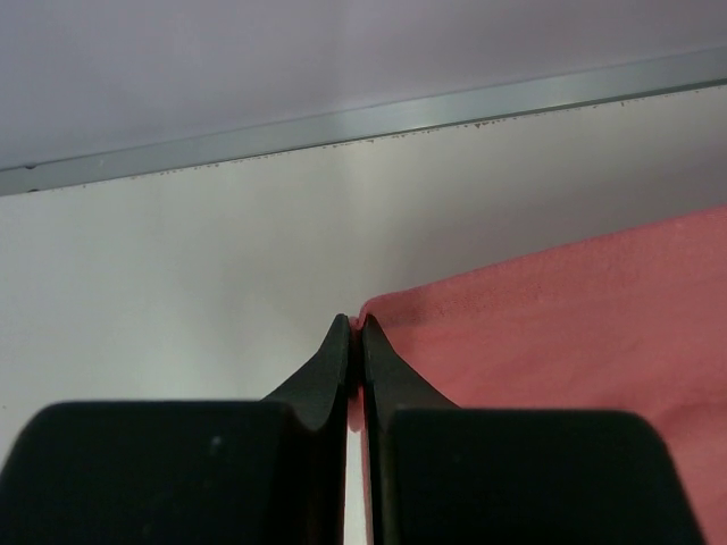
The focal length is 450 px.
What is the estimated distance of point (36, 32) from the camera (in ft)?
0.658

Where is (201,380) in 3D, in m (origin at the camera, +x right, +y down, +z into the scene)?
(-0.111, 0.072, 0.303)

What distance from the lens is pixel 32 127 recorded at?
0.285 meters

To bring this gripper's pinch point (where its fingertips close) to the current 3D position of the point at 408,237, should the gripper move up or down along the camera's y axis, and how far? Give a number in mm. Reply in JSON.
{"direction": "up", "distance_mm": 43}

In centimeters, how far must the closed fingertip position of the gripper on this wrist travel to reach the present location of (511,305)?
5.7

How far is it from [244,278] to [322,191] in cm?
8.0

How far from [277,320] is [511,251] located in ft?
0.537

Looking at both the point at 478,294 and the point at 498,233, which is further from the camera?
the point at 498,233

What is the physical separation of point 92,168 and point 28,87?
9.7 centimetres

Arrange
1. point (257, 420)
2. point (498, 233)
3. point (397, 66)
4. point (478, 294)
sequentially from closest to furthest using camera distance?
point (257, 420) → point (478, 294) → point (397, 66) → point (498, 233)

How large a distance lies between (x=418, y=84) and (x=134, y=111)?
0.184 m

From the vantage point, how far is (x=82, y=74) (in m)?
0.237

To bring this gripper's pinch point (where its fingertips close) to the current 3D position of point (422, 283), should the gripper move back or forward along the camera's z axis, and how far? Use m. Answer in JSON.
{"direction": "forward", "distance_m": 0.149}

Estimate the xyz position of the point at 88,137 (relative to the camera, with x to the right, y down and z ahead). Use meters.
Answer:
(-0.193, -0.096, 0.308)

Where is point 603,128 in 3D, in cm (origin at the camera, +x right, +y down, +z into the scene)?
(16.2, -9.9, 30.0)

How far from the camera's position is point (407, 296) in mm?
148

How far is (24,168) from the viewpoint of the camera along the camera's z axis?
1.122 ft

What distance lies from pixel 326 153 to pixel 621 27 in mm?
195

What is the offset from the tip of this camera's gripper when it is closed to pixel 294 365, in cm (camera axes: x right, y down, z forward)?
(-4.3, 4.2, 15.0)

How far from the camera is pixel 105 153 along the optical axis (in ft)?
1.094

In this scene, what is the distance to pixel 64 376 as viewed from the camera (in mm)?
310

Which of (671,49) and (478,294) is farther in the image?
(671,49)

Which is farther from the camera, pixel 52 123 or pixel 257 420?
pixel 52 123

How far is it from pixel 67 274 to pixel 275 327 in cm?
15.7

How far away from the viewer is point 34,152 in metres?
0.321

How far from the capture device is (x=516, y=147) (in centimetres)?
30.2

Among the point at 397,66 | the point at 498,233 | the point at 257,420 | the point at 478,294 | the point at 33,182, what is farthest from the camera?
the point at 33,182
